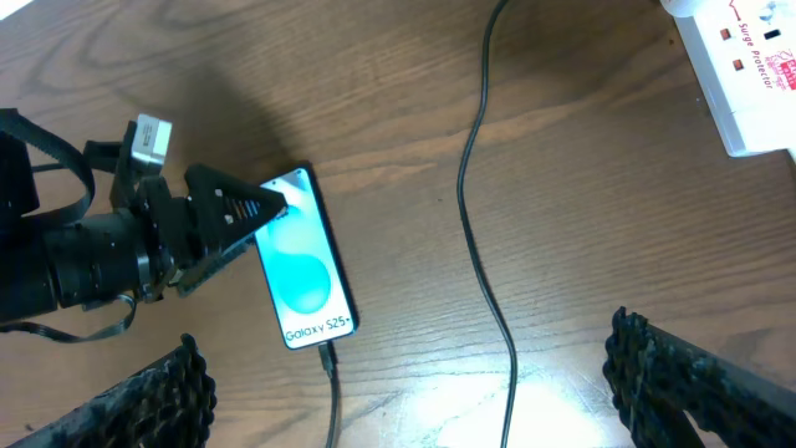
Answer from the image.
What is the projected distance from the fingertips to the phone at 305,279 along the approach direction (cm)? 23.8
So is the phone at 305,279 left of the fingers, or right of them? left
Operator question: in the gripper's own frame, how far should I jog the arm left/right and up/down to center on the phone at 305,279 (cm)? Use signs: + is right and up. -8.2, -12.7
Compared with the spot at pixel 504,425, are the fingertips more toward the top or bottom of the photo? top
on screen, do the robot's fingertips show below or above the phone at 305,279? below
